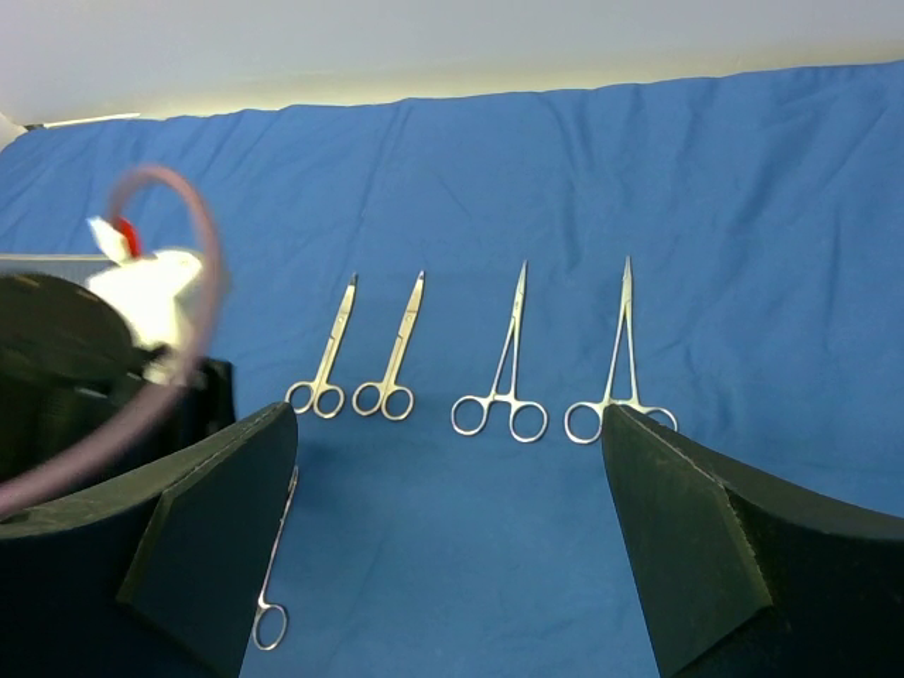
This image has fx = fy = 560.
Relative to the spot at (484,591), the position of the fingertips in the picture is higher.
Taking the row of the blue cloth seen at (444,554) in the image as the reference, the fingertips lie above it.
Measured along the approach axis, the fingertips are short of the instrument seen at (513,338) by 20.2 centimetres.
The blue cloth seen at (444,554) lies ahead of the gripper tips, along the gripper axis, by 4.9 centimetres.
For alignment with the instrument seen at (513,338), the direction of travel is right.
